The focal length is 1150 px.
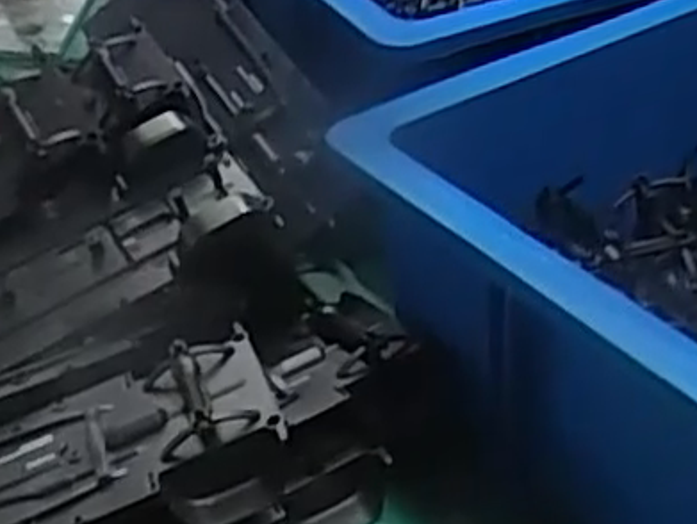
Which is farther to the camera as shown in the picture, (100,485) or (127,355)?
(127,355)

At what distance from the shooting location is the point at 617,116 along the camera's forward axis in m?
0.494

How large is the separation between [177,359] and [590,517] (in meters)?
0.149

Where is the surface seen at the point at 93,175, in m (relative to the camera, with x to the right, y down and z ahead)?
(-0.109, -0.037, 0.488)

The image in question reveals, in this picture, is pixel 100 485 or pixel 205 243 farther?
pixel 205 243

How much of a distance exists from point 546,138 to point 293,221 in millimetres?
110

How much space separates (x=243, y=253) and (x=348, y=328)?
1.98 inches

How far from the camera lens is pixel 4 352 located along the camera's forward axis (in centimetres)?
43.5

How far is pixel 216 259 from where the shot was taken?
44.5 centimetres

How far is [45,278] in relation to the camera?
462 mm

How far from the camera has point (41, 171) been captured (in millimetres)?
484

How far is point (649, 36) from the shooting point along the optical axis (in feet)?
1.584

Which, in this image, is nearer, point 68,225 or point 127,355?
point 127,355

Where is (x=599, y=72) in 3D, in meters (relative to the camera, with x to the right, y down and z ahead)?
(0.102, -0.078, 0.474)

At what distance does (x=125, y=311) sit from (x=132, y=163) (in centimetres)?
7.3

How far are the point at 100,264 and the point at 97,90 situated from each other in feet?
0.317

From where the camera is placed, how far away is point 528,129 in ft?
1.542

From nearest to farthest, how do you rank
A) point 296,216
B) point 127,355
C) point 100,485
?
point 100,485, point 127,355, point 296,216

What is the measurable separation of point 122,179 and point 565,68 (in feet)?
0.617

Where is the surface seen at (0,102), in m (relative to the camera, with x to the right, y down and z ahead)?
(-0.151, -0.069, 0.495)

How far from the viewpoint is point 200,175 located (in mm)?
486

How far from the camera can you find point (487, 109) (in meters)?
0.450

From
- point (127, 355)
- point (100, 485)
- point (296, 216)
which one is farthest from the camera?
point (296, 216)
